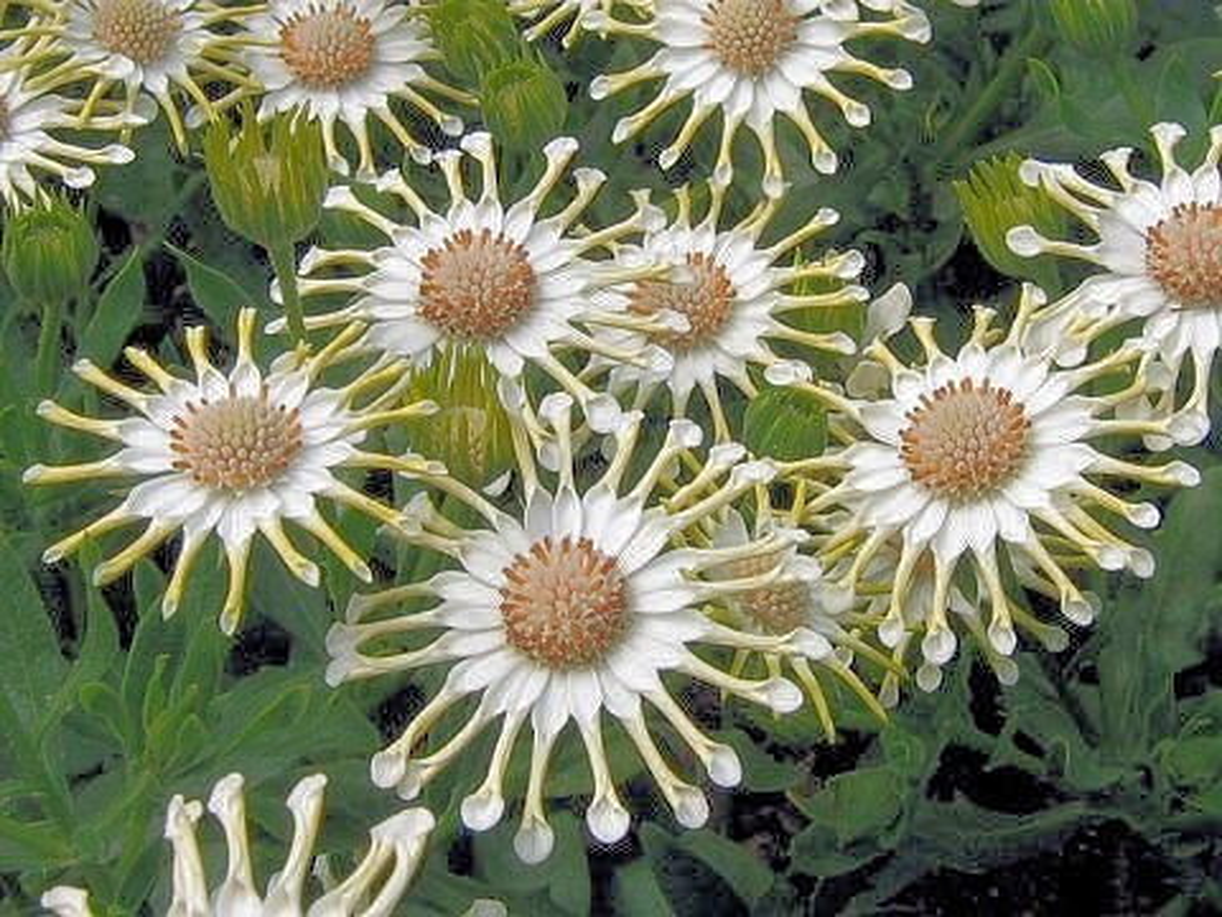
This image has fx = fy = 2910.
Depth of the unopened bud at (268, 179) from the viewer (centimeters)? about 39.5 cm
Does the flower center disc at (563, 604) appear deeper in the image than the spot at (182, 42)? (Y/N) N
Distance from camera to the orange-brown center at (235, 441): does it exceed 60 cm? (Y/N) N
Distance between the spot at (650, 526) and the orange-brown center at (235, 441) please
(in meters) about 0.056 m
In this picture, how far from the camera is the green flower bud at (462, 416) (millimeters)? about 374 mm
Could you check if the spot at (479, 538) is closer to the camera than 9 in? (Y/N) N
